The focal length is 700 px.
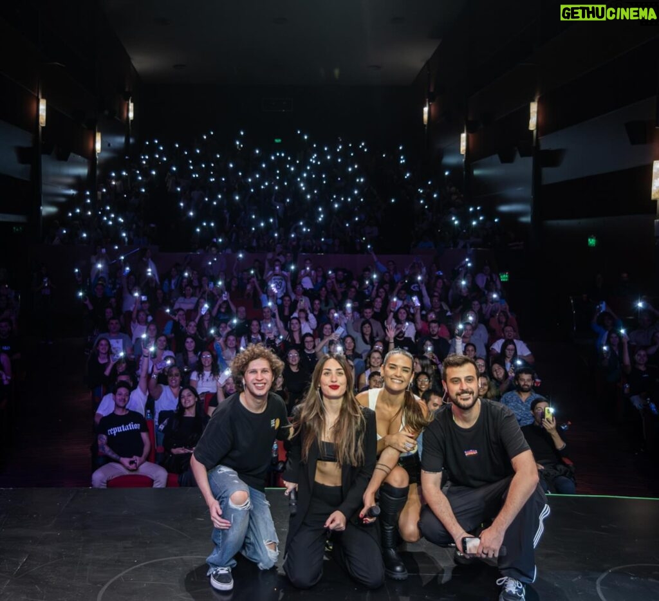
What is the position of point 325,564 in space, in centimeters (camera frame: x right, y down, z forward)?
(-2, 135, 357)

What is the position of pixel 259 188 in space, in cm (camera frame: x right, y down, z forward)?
(-141, -226, 1410)

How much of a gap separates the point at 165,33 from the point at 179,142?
193 inches

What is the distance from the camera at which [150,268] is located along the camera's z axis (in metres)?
10.2

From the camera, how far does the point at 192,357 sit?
684cm

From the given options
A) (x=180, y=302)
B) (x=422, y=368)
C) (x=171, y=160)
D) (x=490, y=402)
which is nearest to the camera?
(x=490, y=402)

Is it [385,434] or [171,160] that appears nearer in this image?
[385,434]

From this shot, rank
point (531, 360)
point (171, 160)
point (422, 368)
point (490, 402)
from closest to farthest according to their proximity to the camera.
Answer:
point (490, 402) < point (422, 368) < point (531, 360) < point (171, 160)

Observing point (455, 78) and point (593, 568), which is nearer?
point (593, 568)

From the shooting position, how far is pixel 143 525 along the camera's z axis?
398cm

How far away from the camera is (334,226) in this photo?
42.0ft

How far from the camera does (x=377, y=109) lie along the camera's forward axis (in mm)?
21047

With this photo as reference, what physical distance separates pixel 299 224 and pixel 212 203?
1.69m

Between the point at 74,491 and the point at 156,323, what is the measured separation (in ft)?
14.4

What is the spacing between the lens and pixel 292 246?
11977 millimetres

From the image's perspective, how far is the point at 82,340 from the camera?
10312 millimetres

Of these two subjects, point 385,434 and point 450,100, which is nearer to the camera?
point 385,434

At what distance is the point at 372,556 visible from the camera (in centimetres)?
334

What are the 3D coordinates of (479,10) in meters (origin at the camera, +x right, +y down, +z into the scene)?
(3.00, -5.79, 13.92)

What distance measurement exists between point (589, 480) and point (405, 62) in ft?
48.9

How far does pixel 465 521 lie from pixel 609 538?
1.03 meters

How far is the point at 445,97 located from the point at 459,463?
48.3 ft

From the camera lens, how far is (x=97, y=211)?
1302cm
